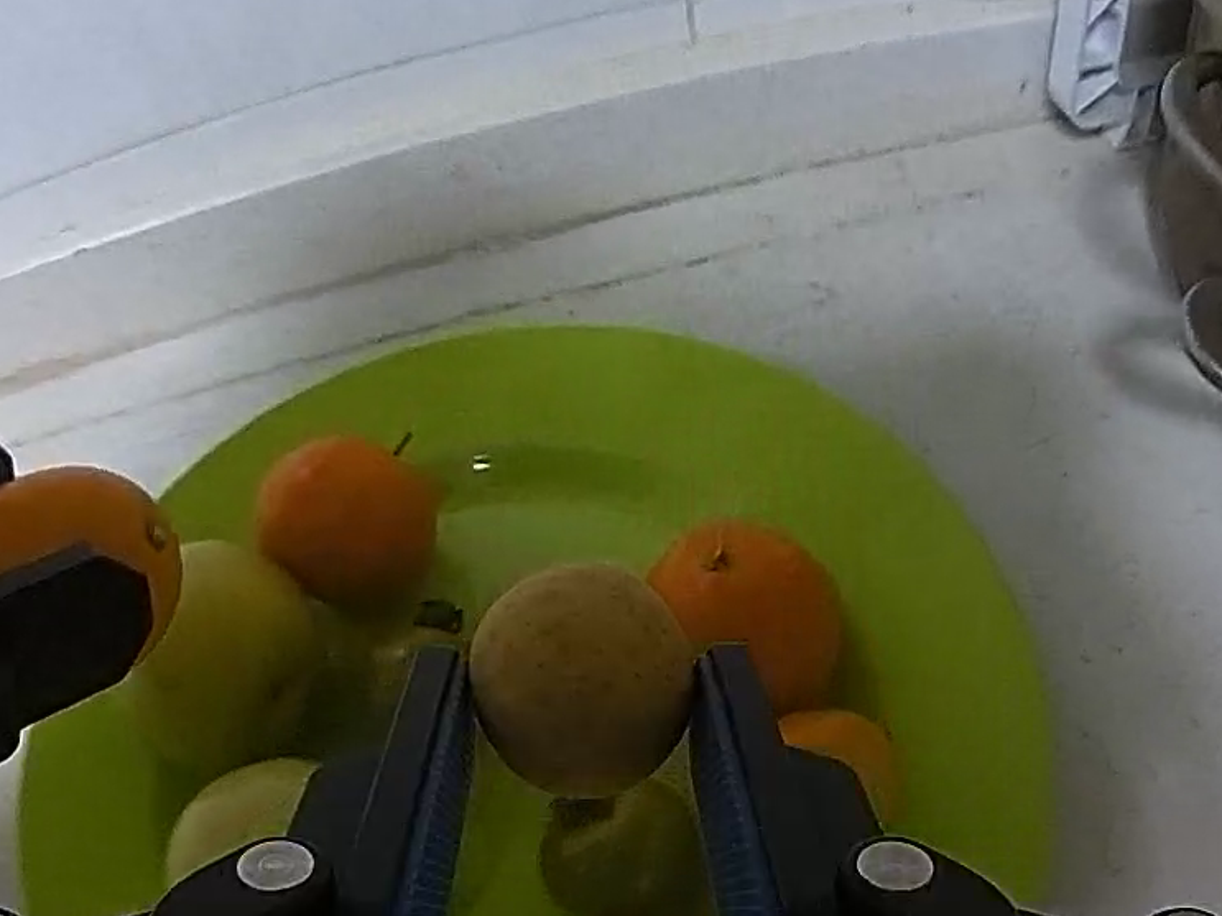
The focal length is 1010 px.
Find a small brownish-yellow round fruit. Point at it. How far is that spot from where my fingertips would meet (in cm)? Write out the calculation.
Where the fingertips would meet: pixel (591, 676), depth: about 12.9 cm
Small brownish-yellow round fruit: pixel (579, 653), depth: about 11.0 cm
Forward = object depth - fingertip depth = 11.0 - 12.9 = -1.9 cm
Right of the fingertips: about -0.1 cm
Down from the fingertips: about -0.8 cm
Total distance = sqrt(forward^2 + right^2 + down^2) = sqrt((-1.9)^2 + (-0.1)^2 + (-0.8)^2) = 2.1 cm
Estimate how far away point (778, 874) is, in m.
0.08
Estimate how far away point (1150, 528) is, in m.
0.22
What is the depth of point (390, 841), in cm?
8.4
